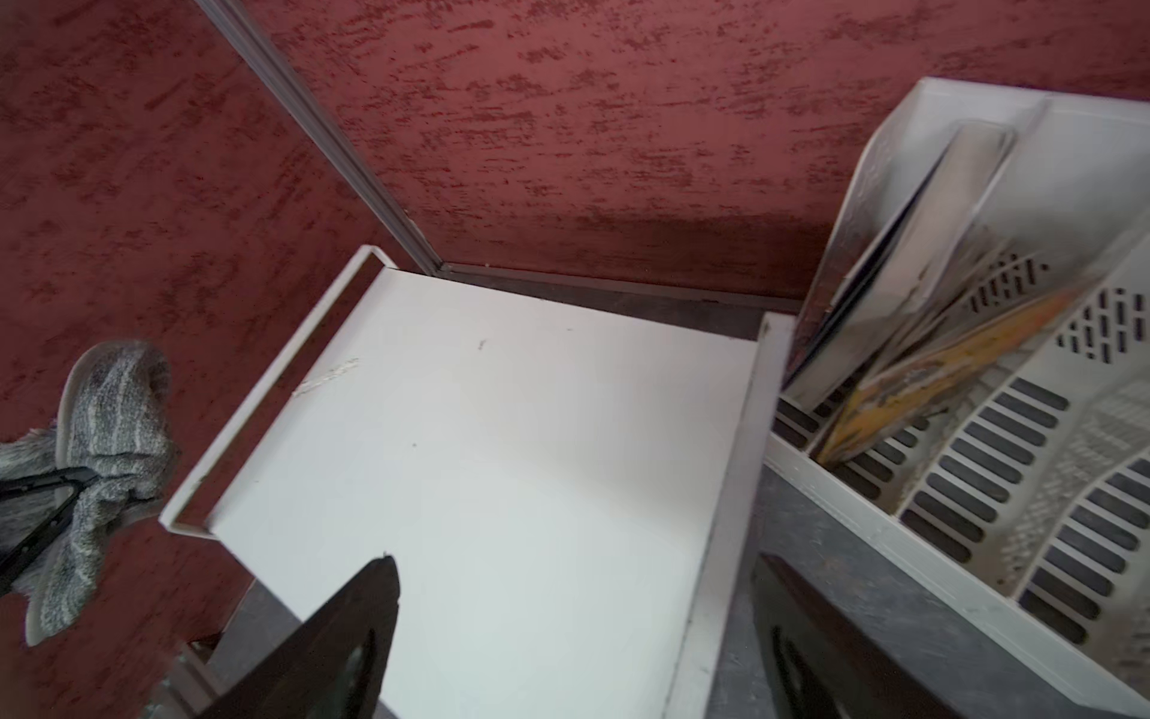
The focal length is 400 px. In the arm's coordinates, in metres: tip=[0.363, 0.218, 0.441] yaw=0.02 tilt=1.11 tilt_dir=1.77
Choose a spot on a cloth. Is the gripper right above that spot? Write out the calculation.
Cloth: pixel (109, 435)
Going straight down, the gripper lands at: (638, 612)
Offset right in the image ≈ -0.323 m
Offset up in the image ≈ 0.090 m
Image right, in the arm's axes = (cos(yaw), sin(yaw)) = (cos(0.02), sin(0.02)) = (1.000, 0.020)
Image up, in the arm's axes = (-sin(yaw), cos(yaw)) = (-0.020, 1.000)
Move = offset right × image right + offset up × image up = -0.323 × (1.000, 0.020) + 0.090 × (-0.020, 1.000) = (-0.325, 0.084) m
New position = tip + move = (0.363, 0.218) + (-0.325, 0.084) = (0.038, 0.302) m
Length of the move = √((-0.325)² + 0.084²) = 0.336 m
Lined up (within 0.02 m)? 0.336 ≥ 0.02, so no
